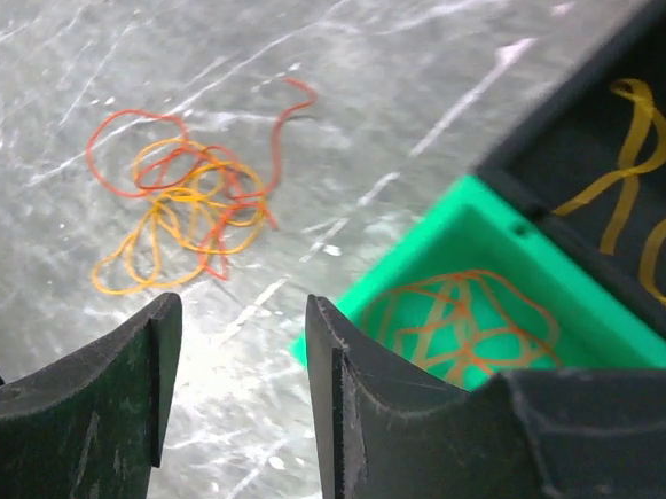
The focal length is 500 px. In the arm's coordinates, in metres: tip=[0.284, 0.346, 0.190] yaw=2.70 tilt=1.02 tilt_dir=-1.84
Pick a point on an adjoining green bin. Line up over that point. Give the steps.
Adjoining green bin: at (511, 249)
Spot straight below the gripper: (330, 307)
Error right in the image ≈ 0.095 m
Error up in the image ≈ 0.027 m
Image right, in the arm's axes = (cos(yaw), sin(yaw)) = (cos(2.70), sin(2.70)) = (-0.904, 0.427)
Image up, in the arm's axes = (-sin(yaw), cos(yaw)) = (-0.427, -0.904)
Move = error right × image right + error up × image up = 0.095 × (-0.904, 0.427) + 0.027 × (-0.427, -0.904) = (-0.097, 0.016) m
Target = tip + move = (0.284, 0.346) + (-0.097, 0.016) = (0.187, 0.362) m
Length of the move = √((-0.097)² + 0.016²) = 0.098 m
Lined up before the move (within 0.02 m)? 0.098 ≥ 0.02, so no
